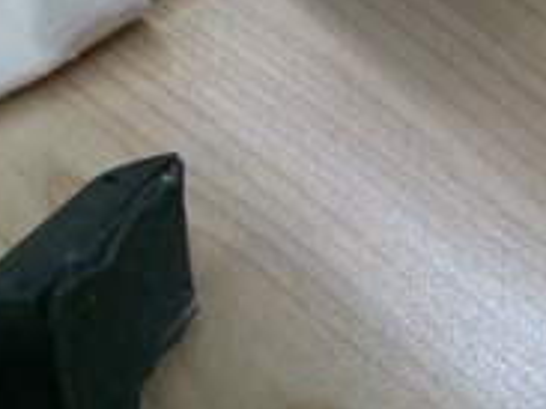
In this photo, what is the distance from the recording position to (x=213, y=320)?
0.105 meters

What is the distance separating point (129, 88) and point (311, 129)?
0.117 feet

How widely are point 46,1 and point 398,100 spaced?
6.8 cm

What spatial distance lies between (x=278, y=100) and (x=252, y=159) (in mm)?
13

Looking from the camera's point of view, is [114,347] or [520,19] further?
[520,19]

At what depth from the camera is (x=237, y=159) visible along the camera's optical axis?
11.6 centimetres

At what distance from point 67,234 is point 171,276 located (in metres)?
0.017

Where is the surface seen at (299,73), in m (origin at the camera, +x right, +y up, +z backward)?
(0.005, 0.025, -0.121)

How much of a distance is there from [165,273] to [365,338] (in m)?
0.033

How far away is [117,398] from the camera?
7.6cm

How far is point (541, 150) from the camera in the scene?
0.349ft

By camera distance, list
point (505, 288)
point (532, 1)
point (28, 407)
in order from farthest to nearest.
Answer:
point (532, 1)
point (505, 288)
point (28, 407)

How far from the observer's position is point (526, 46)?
0.115 m

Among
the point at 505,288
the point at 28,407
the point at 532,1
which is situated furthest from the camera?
the point at 532,1

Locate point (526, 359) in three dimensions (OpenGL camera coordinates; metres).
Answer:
(0.038, -0.023, -0.094)

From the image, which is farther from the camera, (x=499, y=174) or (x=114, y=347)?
(x=499, y=174)

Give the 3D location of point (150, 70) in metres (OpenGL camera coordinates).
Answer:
(-0.022, 0.026, -0.127)

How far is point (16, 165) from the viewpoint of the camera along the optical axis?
0.123 meters

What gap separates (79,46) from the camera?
12.6 cm

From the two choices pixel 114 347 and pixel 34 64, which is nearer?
pixel 114 347

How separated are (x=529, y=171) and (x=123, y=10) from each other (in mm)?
80

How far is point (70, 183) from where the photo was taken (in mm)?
119

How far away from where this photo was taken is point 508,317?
9.6 centimetres
